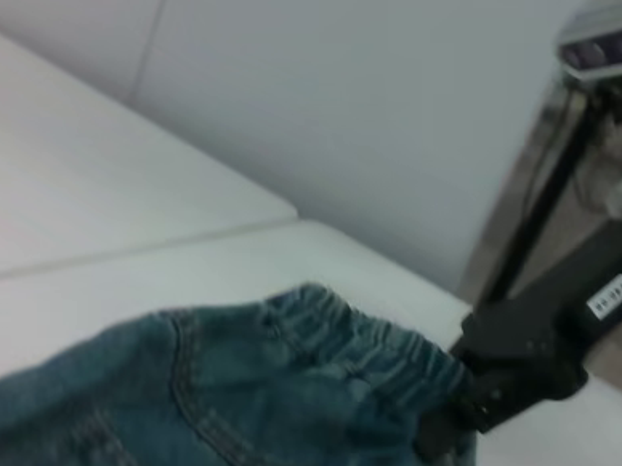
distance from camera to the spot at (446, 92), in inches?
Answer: I'd estimate 32.8 in.
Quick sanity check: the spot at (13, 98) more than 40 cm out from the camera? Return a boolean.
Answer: True
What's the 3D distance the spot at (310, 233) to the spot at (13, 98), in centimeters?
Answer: Best guess: 28.0 cm.
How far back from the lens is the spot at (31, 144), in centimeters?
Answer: I'd say 75.0 cm.
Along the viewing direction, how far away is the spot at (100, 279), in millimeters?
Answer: Its depth is about 581 mm.
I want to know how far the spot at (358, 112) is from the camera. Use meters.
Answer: The spot at (358, 112) sits about 0.866 m away.
